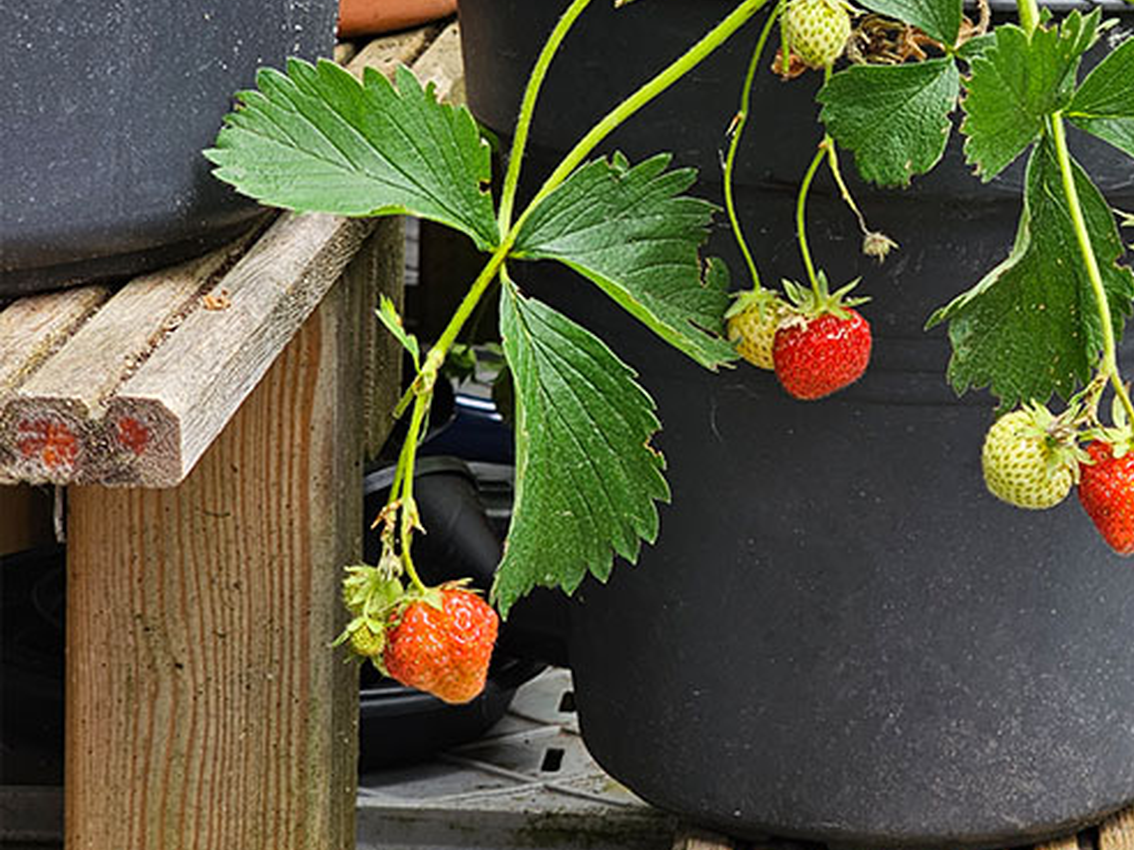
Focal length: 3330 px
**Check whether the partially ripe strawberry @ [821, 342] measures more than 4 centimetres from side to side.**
no

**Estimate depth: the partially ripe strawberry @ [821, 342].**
96 centimetres

